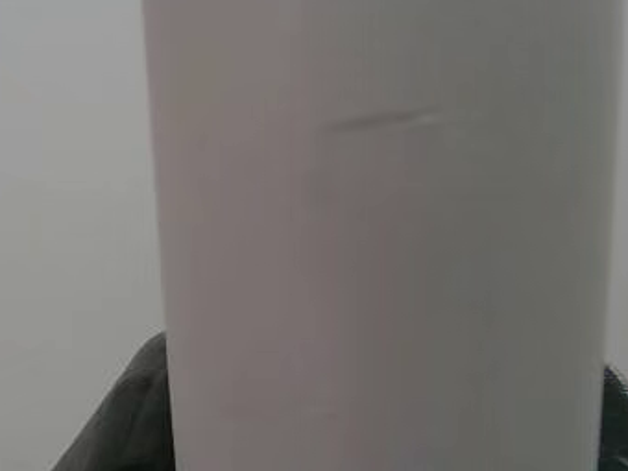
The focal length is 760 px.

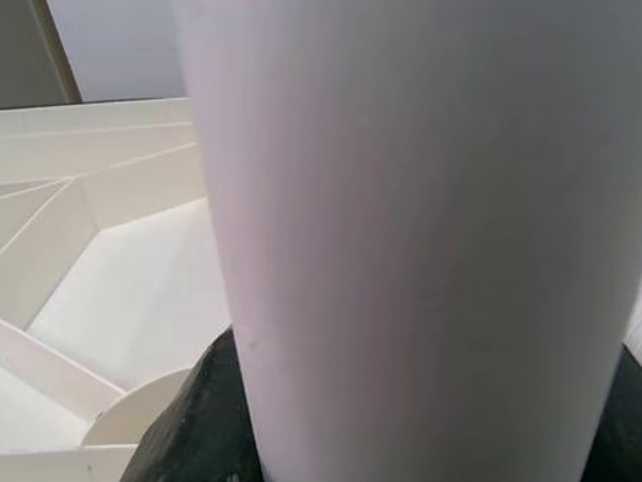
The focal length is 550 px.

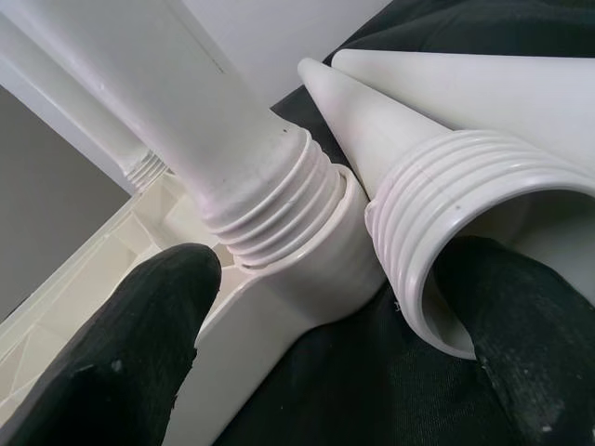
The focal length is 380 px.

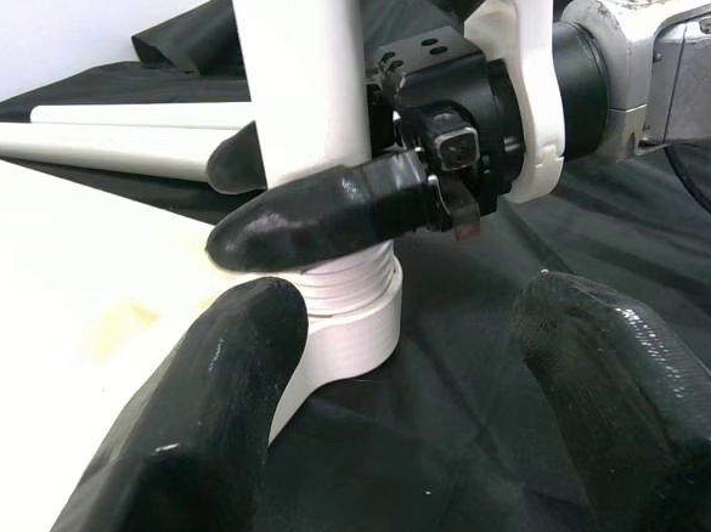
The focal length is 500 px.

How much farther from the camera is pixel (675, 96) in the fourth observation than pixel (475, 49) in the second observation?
12.2 cm
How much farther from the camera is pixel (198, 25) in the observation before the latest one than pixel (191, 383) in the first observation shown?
5.3 cm
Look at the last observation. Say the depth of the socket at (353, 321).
18.7 cm
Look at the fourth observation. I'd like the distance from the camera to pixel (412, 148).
15.0 cm
